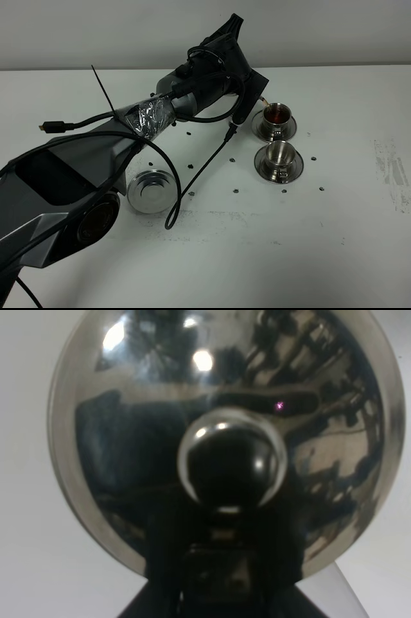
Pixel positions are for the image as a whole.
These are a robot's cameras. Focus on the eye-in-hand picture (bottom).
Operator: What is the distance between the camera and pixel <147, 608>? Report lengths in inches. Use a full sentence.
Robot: The estimated depth of pixel <147, 608> from the camera is 3.1 in.
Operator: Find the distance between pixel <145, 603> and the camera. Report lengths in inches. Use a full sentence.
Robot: The camera sees pixel <145, 603> at a depth of 3.1 in.
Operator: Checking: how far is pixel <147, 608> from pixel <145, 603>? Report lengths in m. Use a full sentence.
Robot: The 3D distance between pixel <147, 608> and pixel <145, 603> comes to 0.002 m.
